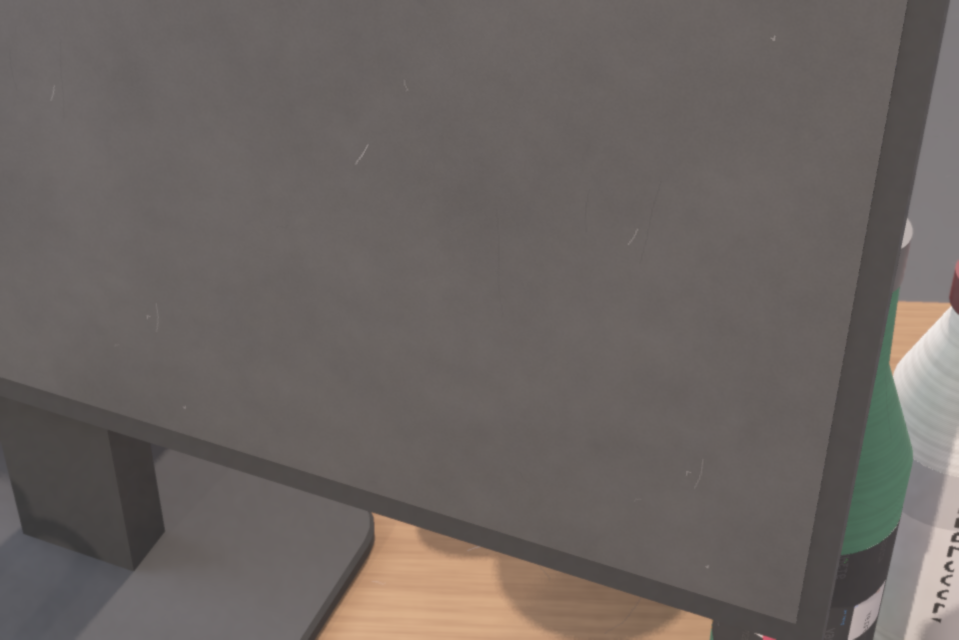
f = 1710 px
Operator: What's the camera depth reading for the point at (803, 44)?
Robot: I'd estimate 43.0 centimeters.
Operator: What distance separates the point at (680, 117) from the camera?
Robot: Estimated at 45.8 centimeters.
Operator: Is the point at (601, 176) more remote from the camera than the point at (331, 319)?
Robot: Nope
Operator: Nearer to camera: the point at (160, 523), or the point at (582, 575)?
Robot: The point at (582, 575), I think.
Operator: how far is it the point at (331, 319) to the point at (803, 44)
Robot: I get 19.6 centimeters.
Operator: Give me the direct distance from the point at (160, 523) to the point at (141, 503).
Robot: It's about 2.4 centimeters.
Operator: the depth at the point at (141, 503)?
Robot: Approximately 70.3 centimeters.
